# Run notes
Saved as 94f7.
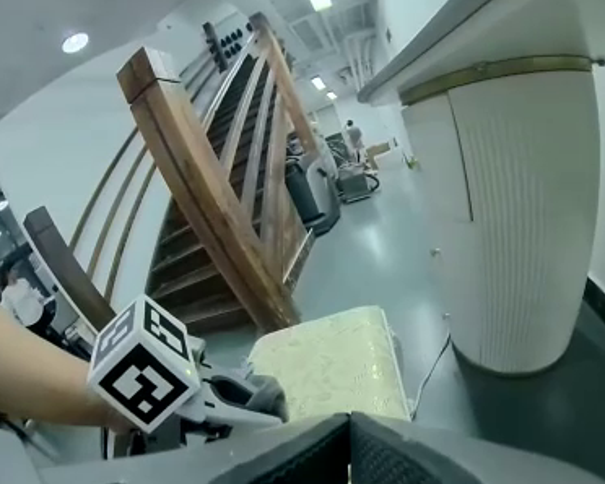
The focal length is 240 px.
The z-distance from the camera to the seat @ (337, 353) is 31.4 cm.
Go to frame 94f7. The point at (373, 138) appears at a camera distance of 523.0 cm.
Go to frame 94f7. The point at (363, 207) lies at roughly 256.9 cm from the camera.
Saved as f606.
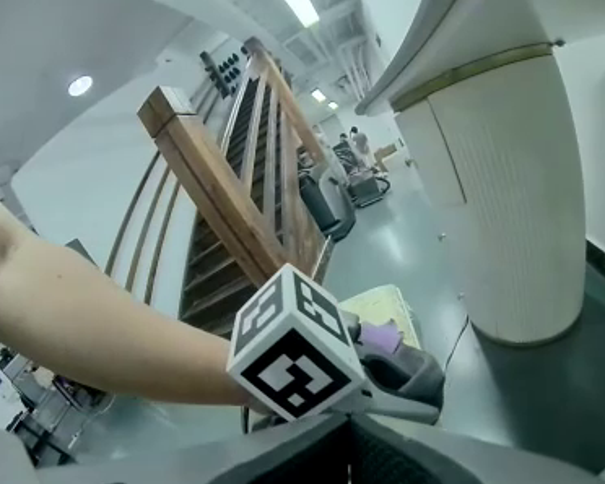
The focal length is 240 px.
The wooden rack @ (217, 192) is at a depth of 99.9 cm.
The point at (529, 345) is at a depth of 46.6 cm.
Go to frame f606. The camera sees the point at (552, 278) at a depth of 39.0 cm.
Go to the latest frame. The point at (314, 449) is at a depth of 7.0 cm.
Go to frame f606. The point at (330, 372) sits 12.8 cm from the camera.
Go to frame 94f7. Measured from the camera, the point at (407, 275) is 115.1 cm away.
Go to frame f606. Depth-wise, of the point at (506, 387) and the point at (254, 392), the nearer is the point at (254, 392).
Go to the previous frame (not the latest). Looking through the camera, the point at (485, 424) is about 38.6 cm away.
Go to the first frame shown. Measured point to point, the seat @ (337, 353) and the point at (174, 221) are 234.6 cm apart.
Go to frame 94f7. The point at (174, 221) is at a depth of 227.5 cm.
